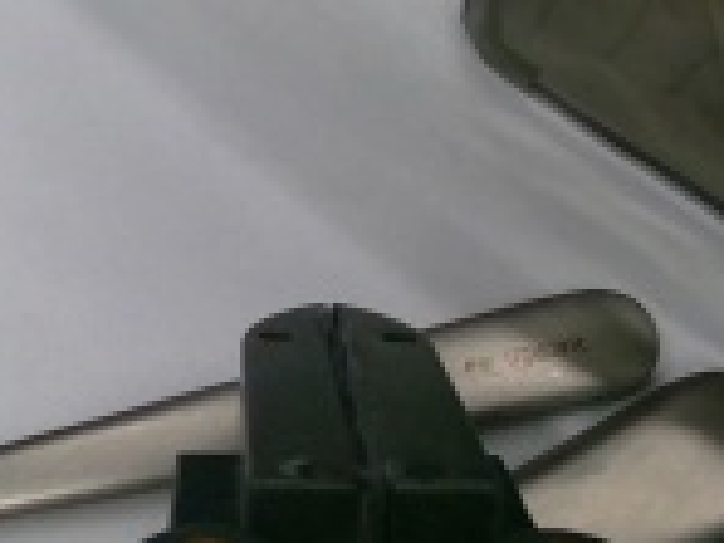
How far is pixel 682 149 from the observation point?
0.129 metres

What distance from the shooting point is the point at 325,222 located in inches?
5.14

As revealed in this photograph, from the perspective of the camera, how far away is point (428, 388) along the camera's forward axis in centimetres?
8.5

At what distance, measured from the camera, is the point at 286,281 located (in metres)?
0.127

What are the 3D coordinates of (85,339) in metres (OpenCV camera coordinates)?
(-0.033, 0.008, 0.122)

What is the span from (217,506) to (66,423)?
46mm

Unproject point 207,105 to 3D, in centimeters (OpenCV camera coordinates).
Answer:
(-2.0, -2.1, 13.7)

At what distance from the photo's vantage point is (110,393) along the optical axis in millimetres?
120

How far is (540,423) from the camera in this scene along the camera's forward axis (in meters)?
0.122

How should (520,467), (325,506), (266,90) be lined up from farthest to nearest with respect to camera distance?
(266,90)
(520,467)
(325,506)

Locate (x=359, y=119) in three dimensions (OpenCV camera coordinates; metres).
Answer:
(-0.001, -0.019, 0.137)

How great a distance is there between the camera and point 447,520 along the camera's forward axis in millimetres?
73

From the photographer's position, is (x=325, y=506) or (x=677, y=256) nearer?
(x=325, y=506)

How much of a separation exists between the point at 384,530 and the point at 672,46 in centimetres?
6.8

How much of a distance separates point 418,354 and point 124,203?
0.055 metres

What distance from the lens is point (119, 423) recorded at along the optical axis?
0.117 m

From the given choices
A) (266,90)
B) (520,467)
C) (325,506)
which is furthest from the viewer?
(266,90)

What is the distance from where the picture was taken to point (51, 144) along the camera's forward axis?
5.24 inches

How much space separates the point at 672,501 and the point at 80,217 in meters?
0.075

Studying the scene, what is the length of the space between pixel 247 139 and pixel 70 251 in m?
0.026
